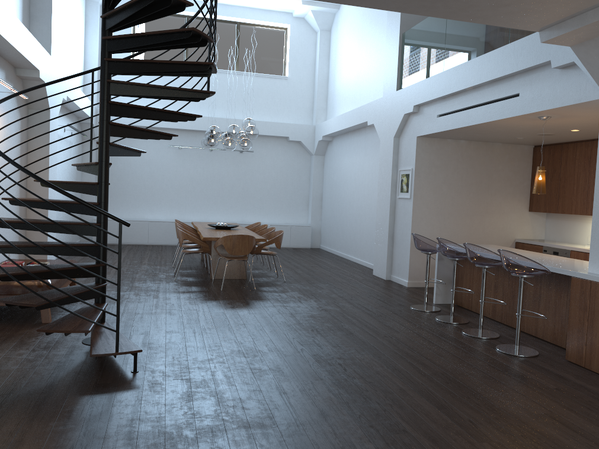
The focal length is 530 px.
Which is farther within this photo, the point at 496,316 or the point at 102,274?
the point at 496,316

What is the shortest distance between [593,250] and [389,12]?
639cm

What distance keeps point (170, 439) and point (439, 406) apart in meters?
1.88

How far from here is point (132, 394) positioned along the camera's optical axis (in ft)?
12.2

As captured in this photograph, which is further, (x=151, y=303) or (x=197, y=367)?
(x=151, y=303)

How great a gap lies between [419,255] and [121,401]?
6.19m

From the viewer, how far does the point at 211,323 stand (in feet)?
18.9

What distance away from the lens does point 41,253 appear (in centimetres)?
456

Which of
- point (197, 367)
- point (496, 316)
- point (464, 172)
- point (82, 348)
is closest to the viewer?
point (197, 367)

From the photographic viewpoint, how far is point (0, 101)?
15.7 ft

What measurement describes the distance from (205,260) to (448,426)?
8.08m

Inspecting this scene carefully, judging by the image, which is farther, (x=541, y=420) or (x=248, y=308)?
(x=248, y=308)

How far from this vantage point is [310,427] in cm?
331

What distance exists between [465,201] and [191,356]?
19.5ft

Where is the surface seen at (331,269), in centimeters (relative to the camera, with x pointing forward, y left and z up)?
(1049, -64, -89)

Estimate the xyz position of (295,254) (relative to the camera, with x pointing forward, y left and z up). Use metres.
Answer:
(12.77, 0.09, -0.73)

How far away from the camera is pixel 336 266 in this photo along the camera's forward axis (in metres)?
10.9

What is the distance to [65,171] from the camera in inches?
427

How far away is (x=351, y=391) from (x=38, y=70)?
6.13 metres

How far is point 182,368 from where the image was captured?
4300mm

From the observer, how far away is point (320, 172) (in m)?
14.4

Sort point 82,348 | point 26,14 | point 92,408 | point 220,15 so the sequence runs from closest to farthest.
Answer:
point 92,408
point 82,348
point 26,14
point 220,15

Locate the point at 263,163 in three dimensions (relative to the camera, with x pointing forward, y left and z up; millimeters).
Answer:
(14310, 969, 1654)
